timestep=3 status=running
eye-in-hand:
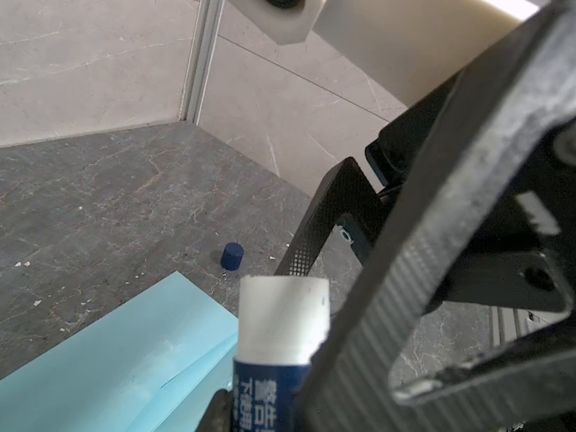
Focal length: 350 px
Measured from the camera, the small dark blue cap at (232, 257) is 45 centimeters away.
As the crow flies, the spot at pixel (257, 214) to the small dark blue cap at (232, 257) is 15 centimeters.
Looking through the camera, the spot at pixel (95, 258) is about 39 centimeters away.
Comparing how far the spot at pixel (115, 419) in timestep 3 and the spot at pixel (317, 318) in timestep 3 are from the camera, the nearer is the spot at pixel (317, 318) in timestep 3.
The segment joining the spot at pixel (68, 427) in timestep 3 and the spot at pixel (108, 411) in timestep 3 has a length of 3 centimeters.
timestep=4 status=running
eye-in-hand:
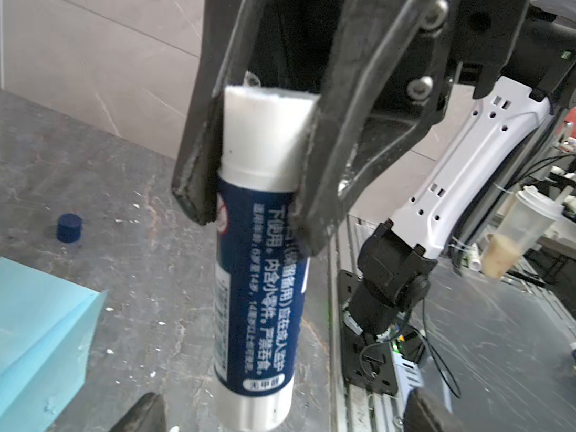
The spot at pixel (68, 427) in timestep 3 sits 26 centimeters from the camera.
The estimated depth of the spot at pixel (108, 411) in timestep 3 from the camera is 27 centimeters.
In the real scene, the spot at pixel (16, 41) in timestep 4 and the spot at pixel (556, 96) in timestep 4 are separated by 89 centimeters, point to point.
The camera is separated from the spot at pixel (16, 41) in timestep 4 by 68 centimeters.
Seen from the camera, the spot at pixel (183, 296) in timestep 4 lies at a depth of 43 centimeters.
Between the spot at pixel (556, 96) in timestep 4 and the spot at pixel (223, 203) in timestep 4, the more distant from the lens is the spot at pixel (556, 96) in timestep 4.
